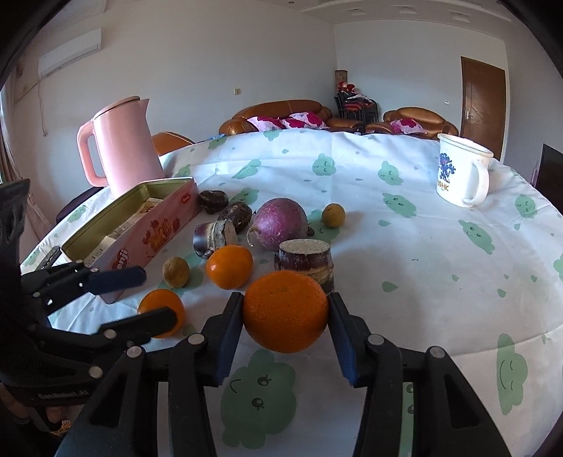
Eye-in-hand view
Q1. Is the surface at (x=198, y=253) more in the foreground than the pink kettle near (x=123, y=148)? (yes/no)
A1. Yes.

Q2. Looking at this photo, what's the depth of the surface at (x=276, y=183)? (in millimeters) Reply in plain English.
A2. Looking through the camera, the surface at (x=276, y=183) is about 339 mm away.

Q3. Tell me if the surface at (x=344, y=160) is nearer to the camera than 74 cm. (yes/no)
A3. Yes.

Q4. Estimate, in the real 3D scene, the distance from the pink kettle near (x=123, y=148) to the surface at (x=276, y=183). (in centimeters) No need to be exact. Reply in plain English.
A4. The vector from the pink kettle near (x=123, y=148) to the surface at (x=276, y=183) has a length of 33 cm.

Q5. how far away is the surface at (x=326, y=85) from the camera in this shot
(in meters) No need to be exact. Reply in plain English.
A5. Seen from the camera, the surface at (x=326, y=85) lies at a depth of 3.38 m.

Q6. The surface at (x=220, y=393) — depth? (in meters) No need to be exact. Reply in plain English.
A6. The depth of the surface at (x=220, y=393) is 0.10 m.

